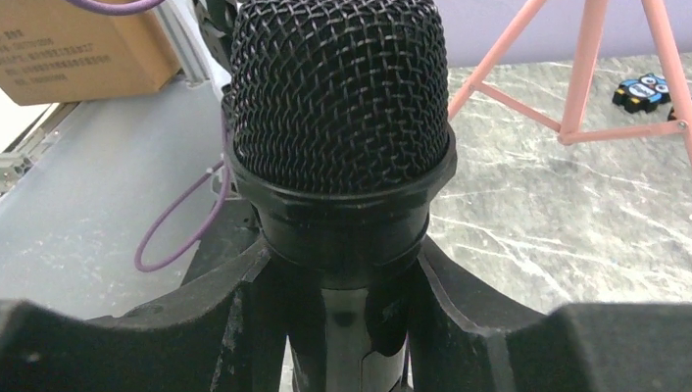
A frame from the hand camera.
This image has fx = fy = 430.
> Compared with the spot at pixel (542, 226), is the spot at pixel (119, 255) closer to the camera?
No
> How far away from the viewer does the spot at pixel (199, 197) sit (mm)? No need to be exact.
~593 millimeters
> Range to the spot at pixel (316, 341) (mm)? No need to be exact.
~114 millimeters
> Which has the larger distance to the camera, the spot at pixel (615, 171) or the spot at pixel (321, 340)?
The spot at pixel (615, 171)
